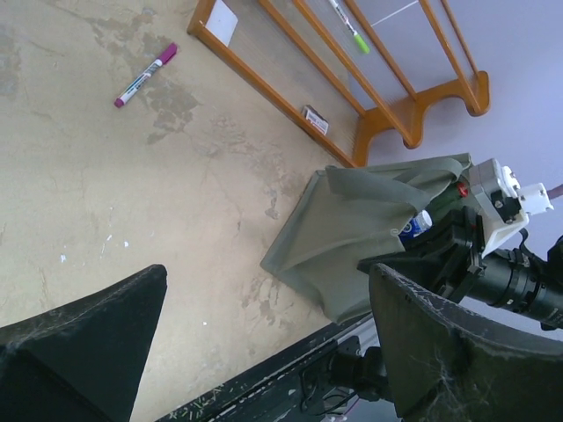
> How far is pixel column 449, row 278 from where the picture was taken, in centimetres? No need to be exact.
33 centimetres
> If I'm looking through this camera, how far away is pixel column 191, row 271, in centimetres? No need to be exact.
50 centimetres
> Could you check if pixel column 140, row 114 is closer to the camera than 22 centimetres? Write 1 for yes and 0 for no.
0
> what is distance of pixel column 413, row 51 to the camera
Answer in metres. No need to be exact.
0.79 metres
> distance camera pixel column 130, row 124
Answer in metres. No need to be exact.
0.45 metres
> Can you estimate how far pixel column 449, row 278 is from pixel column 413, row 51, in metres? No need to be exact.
0.66 metres
